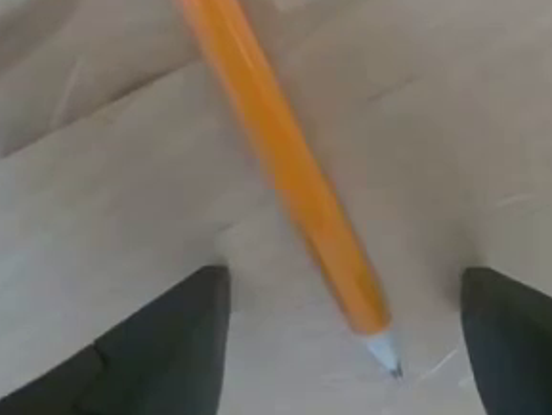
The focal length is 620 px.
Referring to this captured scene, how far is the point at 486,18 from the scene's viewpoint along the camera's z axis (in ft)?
0.284

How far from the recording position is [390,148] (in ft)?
0.311

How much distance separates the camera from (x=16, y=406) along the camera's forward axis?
60 mm

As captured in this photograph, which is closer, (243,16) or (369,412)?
(243,16)

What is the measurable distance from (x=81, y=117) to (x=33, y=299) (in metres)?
0.034

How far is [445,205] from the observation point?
0.327 ft

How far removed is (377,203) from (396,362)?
0.107ft

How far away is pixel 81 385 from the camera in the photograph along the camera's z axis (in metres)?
0.064

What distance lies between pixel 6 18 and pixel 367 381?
0.085 metres

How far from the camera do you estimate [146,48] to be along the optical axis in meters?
0.087

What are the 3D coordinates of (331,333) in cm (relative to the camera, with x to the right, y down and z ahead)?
(1.0, 2.2, 11.0)

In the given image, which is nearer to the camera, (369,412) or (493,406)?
(493,406)

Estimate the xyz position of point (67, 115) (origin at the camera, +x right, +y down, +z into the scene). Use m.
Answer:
(-0.031, -0.014, 0.091)

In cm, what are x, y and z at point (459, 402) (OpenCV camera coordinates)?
(3.5, 3.7, 11.9)

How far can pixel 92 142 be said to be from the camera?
0.305ft

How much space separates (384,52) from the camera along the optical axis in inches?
3.48

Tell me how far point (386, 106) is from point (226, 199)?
1.12 inches

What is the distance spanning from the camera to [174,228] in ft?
0.328

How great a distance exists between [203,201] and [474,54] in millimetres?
46
